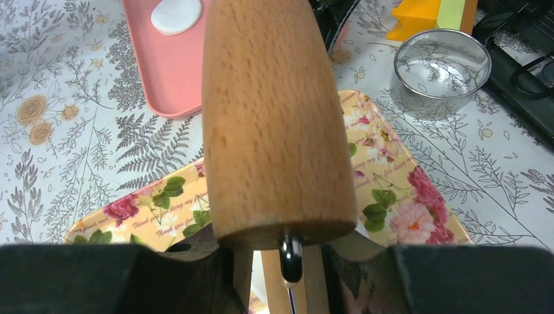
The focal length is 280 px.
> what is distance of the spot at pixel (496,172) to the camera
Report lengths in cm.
21.9 centimetres
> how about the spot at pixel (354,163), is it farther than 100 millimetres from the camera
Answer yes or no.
Yes
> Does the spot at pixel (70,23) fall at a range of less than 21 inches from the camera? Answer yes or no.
Yes
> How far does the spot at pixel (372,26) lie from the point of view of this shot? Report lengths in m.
0.288 metres
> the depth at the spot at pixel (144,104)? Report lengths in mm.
303 millimetres
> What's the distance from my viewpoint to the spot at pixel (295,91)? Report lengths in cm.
7.0 centimetres
